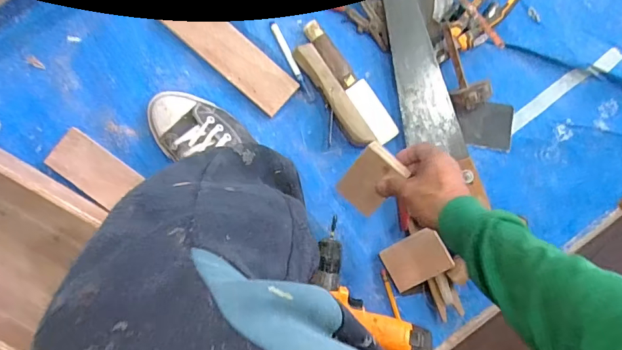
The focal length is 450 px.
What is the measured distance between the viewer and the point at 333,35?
2.347ft

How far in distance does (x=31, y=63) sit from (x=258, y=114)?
13.19 inches

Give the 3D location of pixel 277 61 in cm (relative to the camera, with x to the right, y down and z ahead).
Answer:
(-5.2, -17.5, 70.2)

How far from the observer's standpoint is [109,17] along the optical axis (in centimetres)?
67.0

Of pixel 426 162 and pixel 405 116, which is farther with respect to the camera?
pixel 405 116

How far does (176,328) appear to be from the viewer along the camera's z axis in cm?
18.4

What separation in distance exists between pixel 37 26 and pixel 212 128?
0.297 m

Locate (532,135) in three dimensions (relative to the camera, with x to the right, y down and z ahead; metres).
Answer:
(0.363, -0.065, 0.743)

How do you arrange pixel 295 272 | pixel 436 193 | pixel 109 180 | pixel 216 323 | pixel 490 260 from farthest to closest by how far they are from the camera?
pixel 109 180 > pixel 436 193 > pixel 490 260 > pixel 295 272 > pixel 216 323

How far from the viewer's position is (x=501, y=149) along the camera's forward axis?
0.738 m

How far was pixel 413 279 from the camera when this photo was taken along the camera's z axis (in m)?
0.695

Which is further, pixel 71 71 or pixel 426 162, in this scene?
pixel 71 71

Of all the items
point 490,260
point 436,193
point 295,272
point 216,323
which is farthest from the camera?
point 436,193

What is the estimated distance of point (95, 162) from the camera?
648 millimetres

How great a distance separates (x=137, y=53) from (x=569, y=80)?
2.280 feet

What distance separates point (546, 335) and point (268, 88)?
485 millimetres

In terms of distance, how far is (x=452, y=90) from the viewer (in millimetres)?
715

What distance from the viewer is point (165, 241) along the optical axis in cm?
23.4

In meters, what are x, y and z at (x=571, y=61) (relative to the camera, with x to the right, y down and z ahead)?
(0.423, -0.184, 0.736)

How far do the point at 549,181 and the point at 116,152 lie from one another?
68.6 centimetres

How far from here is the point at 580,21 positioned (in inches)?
30.12

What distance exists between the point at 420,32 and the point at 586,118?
1.053ft

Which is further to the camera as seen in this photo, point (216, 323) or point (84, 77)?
point (84, 77)
